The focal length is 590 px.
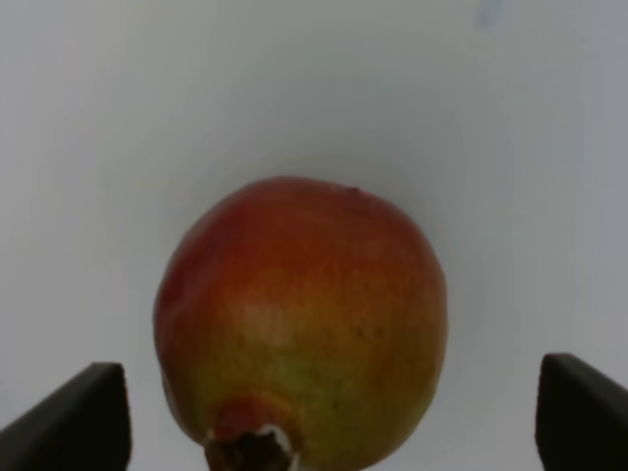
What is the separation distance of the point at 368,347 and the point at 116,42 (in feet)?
0.36

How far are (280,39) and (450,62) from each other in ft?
0.17

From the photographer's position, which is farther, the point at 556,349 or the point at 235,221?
the point at 556,349

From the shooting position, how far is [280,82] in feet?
0.57

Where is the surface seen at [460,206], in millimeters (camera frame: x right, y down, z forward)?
(49, -11, 196)

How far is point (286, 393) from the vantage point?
123 millimetres

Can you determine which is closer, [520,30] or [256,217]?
[256,217]

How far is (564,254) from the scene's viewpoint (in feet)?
0.68

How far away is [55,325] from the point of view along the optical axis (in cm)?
18.8

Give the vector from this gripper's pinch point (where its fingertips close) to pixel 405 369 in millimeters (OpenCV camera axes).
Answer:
(16, -2, 14)

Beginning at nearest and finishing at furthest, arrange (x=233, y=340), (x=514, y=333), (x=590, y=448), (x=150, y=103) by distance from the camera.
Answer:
1. (x=590, y=448)
2. (x=233, y=340)
3. (x=150, y=103)
4. (x=514, y=333)

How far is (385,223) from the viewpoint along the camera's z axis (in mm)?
145

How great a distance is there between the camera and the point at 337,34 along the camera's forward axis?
173 mm

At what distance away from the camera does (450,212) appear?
0.20m

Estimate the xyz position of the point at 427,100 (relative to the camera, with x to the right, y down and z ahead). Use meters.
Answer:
(0.035, -0.043, 0.183)

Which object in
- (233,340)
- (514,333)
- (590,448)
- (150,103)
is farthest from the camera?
(514,333)

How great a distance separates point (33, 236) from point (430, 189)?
123 millimetres

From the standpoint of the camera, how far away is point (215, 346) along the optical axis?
0.409 ft

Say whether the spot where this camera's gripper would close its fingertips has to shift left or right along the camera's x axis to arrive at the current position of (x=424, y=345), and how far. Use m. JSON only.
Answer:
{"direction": "right", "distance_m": 0.021}

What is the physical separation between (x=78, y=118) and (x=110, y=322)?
0.06 m

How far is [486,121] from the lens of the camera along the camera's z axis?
0.617 feet

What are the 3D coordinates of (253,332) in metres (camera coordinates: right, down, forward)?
(-0.012, 0.019, 0.124)

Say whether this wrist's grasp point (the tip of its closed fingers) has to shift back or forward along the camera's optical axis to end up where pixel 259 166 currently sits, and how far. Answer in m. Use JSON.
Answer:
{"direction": "forward", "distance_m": 0.062}

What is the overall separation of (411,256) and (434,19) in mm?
77

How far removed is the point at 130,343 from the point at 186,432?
6.7 cm

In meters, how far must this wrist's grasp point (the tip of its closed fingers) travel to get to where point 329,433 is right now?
0.01

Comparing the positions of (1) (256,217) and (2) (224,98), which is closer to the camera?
(1) (256,217)
